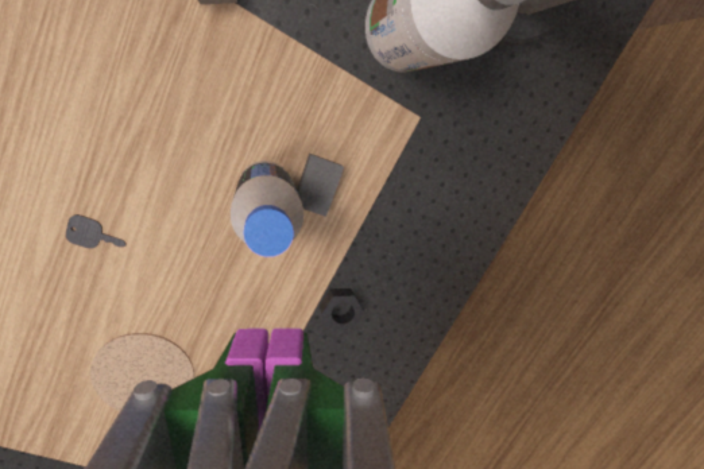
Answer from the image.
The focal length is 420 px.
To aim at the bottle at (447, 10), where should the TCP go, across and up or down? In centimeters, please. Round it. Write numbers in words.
Right eight centimetres, then up ten centimetres

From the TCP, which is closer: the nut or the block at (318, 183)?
The block

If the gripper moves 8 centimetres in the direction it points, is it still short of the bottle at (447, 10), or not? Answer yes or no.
Yes

